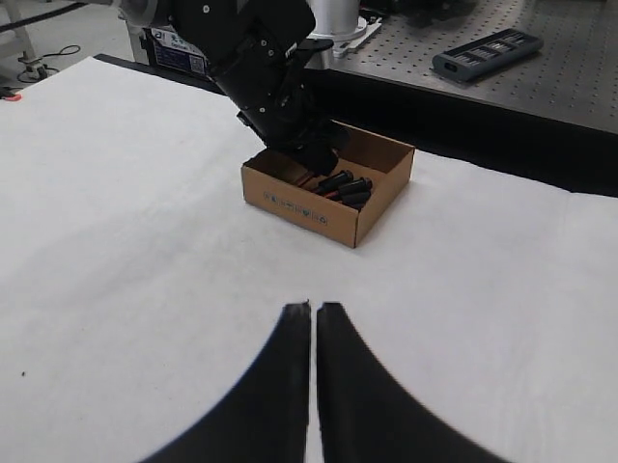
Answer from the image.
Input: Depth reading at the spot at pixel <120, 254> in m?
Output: 0.492 m
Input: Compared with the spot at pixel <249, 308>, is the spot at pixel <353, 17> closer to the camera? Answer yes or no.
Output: no
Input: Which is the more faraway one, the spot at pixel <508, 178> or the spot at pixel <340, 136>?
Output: the spot at pixel <508, 178>
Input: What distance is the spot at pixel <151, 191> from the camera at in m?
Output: 0.572 m
